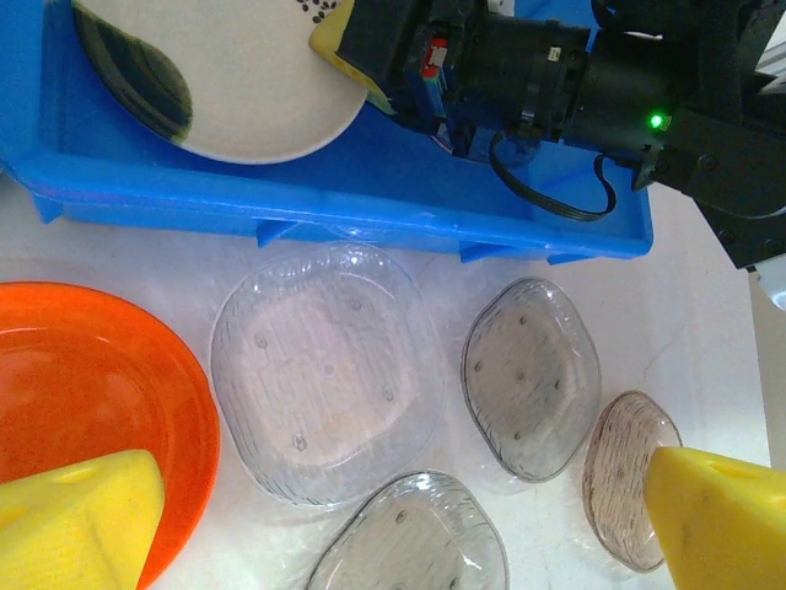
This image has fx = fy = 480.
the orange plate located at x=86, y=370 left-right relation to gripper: left
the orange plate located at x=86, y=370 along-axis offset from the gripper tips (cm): 11
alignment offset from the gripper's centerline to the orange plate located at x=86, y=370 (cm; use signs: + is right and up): (-14, -6)
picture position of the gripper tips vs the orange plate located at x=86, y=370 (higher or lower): lower
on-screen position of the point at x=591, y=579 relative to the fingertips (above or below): below
